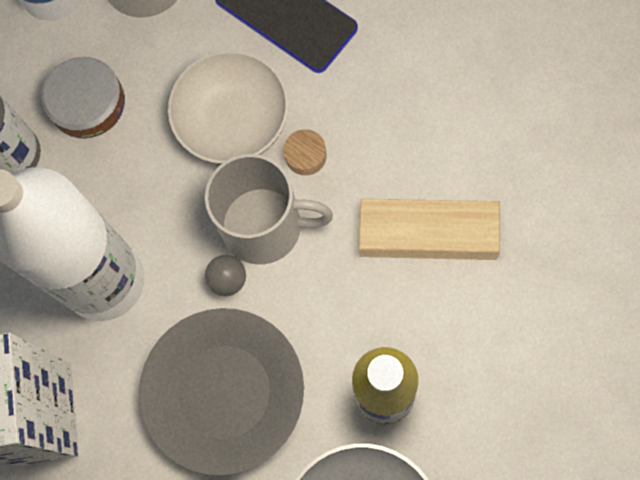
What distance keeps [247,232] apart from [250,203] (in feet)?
0.105

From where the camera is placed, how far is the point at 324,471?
0.990m

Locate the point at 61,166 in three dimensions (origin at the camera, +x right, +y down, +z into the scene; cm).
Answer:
(-28.1, -8.0, 112.2)

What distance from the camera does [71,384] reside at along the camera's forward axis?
1.052m

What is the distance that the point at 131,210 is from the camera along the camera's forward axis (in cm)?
110.4

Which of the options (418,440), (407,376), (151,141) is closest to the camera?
(407,376)

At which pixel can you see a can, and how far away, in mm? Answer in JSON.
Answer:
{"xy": [83, 97], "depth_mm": 1104}

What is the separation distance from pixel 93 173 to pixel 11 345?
0.283 m

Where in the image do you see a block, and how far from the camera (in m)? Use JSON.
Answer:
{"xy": [429, 229], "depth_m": 1.044}

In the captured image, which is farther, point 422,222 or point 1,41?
point 1,41

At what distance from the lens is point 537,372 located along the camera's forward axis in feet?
3.391

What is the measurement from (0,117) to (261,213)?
0.279 metres

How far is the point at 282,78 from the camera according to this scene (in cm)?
113.4

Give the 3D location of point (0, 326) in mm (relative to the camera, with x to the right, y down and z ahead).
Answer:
(-334, 90, 1078)

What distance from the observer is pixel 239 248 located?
1026 millimetres

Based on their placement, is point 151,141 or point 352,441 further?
point 151,141

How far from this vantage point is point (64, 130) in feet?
3.647

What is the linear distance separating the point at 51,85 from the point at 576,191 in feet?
1.871

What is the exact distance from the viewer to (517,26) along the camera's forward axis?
3.721ft
